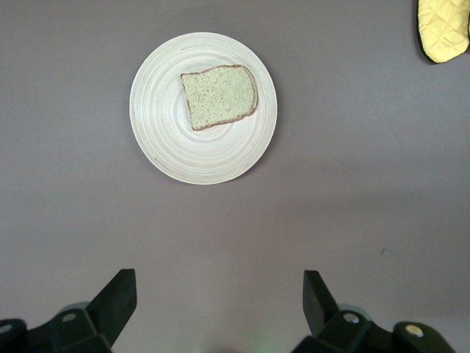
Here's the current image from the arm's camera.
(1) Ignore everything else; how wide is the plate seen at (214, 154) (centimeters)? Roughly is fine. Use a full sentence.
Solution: The span of the plate seen at (214, 154) from edge to edge is 30 centimeters.
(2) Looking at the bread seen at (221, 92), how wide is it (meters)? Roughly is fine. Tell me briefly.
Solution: The bread seen at (221, 92) is roughly 0.14 meters across.
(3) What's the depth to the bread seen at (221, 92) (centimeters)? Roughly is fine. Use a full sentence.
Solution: Along the camera's viewing axis, the bread seen at (221, 92) is 57 centimeters out.
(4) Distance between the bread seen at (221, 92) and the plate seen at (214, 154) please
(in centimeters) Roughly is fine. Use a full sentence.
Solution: The bread seen at (221, 92) and the plate seen at (214, 154) sit about 13 centimeters from each other.
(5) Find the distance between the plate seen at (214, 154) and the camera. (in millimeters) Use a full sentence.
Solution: Measured from the camera, the plate seen at (214, 154) is 609 millimeters away.
